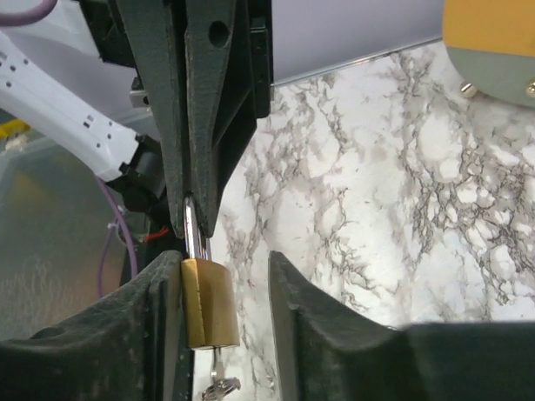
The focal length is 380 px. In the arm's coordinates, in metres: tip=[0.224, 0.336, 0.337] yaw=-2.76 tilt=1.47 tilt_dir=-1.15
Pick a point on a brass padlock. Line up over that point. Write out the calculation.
Brass padlock: at (207, 277)
Where the gripper would land: (226, 259)
Gap right in the picture ≈ -0.004 m
Gap up in the picture ≈ -0.010 m
Picture right, in the arm's axes = (cos(yaw), sin(yaw)) = (cos(-2.76), sin(-2.76)) = (-0.928, -0.372)
Picture up, in the arm's axes = (-sin(yaw), cos(yaw)) = (0.372, -0.928)
Move = gap right × picture right + gap up × picture up = -0.004 × (-0.928, -0.372) + (-0.010) × (0.372, -0.928) = (0.000, 0.011) m
Goal = tip + move = (0.224, 0.336) + (0.000, 0.011) = (0.224, 0.347) m
Distance to move = √(0.000² + 0.011²) = 0.011 m
Lined up before the move (within 0.02 m)? 0.011 < 0.02, so yes
